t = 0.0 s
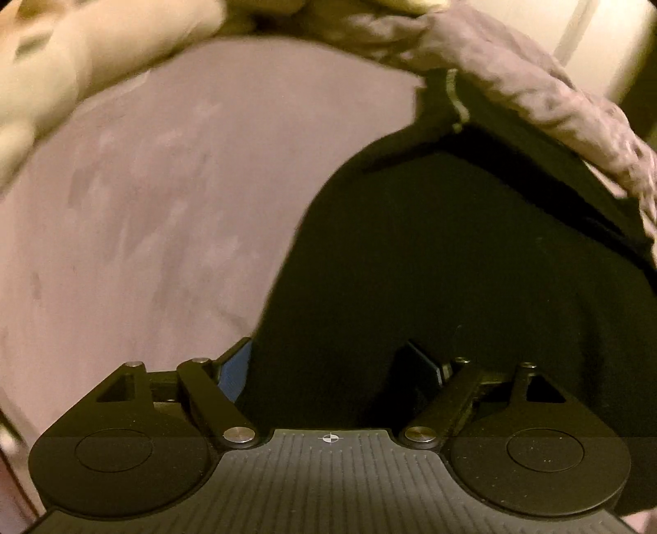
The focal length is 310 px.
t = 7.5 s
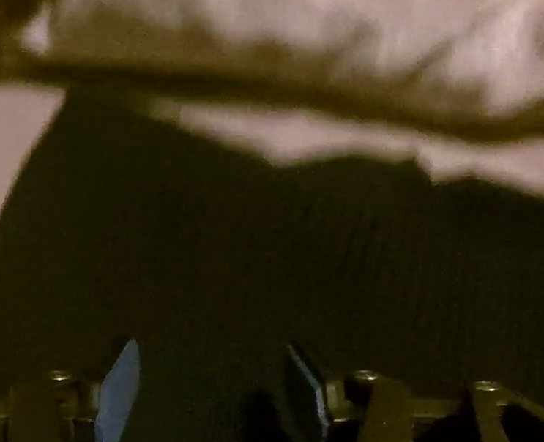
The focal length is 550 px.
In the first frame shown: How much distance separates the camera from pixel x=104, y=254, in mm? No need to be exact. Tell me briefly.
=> Close to 158 mm.
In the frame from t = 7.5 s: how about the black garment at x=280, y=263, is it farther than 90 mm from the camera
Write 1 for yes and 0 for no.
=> 1
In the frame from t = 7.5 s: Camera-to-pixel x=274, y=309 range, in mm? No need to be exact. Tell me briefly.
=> Somewhere near 204 mm.
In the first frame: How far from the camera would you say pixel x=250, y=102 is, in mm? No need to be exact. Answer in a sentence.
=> I'd estimate 285 mm.
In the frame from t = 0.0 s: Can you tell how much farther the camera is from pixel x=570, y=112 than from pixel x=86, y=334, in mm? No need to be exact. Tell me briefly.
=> Approximately 311 mm.
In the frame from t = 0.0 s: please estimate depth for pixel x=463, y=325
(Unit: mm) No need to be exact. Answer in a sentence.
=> The camera is 186 mm from pixel x=463, y=325.
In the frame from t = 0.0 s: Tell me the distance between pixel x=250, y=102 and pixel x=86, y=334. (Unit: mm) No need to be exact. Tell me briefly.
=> Roughly 271 mm in a straight line.
